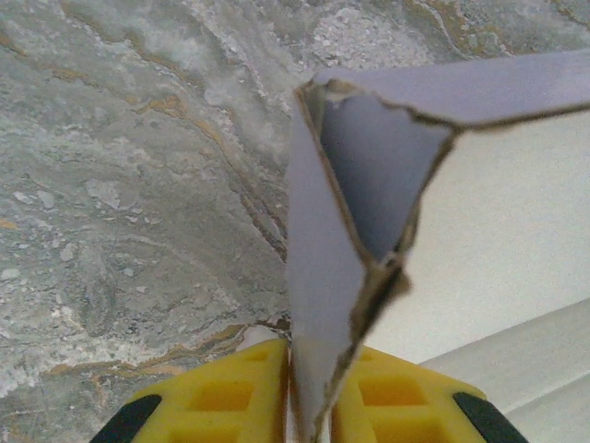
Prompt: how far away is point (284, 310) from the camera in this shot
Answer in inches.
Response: 5.3 in

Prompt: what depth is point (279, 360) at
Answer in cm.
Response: 7.7 cm

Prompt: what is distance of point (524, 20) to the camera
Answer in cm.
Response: 16.3 cm

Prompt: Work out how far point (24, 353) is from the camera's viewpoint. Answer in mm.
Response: 108 mm

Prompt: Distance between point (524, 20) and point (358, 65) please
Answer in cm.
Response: 9.1 cm

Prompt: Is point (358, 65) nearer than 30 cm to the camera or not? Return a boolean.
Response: True

